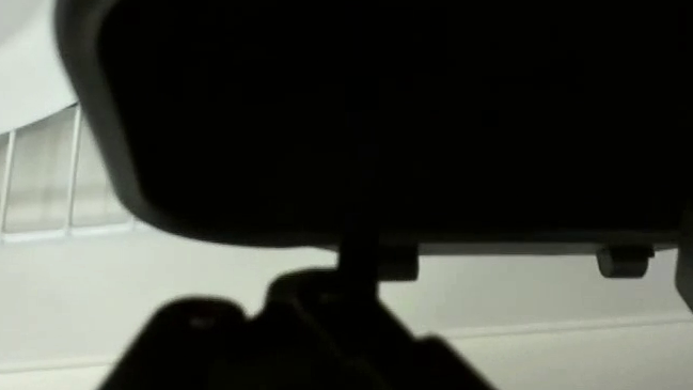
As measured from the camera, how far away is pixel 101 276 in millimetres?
420

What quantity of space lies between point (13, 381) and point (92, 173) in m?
0.113

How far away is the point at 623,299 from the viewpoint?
0.395 metres

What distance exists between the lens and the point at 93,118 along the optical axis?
4.76 inches

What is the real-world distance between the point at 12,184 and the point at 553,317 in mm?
292

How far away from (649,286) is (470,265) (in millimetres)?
91

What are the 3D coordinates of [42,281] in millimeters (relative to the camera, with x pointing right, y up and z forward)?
(-159, -45, 423)

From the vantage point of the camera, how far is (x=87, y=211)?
422 millimetres

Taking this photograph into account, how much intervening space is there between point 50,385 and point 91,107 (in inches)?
13.14

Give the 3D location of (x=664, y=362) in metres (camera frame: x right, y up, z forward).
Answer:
(0.158, -0.083, 0.386)

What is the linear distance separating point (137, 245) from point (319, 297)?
0.318 metres

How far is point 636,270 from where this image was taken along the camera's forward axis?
0.685ft

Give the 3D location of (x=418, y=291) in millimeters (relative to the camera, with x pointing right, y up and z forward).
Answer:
(37, -49, 405)

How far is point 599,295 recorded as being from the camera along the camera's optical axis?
397 millimetres

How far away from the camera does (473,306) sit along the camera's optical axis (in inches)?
15.79

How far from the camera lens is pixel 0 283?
425 mm

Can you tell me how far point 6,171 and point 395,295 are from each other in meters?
0.212

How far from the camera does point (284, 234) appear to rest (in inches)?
7.26
